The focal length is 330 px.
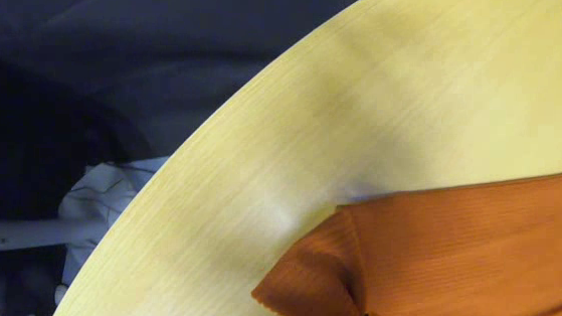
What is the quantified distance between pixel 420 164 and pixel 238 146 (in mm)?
108

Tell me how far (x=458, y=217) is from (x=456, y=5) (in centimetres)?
17.5

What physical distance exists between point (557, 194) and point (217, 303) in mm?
240

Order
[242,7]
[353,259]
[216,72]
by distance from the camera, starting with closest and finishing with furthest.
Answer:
[353,259]
[242,7]
[216,72]

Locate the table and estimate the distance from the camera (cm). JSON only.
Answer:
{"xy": [341, 122], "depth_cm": 18.5}

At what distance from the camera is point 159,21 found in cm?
53.4

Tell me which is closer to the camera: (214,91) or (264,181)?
(264,181)

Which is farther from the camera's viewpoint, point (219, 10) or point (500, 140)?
point (219, 10)

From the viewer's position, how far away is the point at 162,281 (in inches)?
7.26

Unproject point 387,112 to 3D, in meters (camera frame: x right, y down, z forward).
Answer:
(0.062, -0.032, 0.182)

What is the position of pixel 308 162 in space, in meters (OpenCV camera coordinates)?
(0.015, 0.003, 0.184)

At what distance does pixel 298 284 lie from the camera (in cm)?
14.0

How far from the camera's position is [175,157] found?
0.638ft

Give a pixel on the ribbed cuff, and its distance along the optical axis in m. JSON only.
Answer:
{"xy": [311, 288], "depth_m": 0.136}

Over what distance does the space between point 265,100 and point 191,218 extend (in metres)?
0.09

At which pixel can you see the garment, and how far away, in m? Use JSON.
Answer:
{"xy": [522, 253], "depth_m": 0.154}

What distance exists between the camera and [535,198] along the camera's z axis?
0.519ft

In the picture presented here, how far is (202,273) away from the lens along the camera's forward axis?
7.15 inches

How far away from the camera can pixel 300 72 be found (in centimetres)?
19.3

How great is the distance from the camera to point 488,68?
17.7 cm
